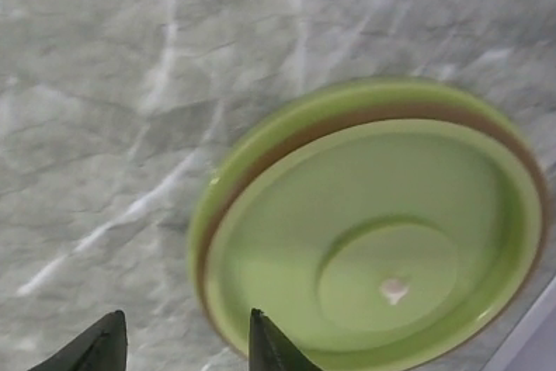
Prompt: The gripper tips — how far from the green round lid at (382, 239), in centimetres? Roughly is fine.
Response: Approx. 7 cm

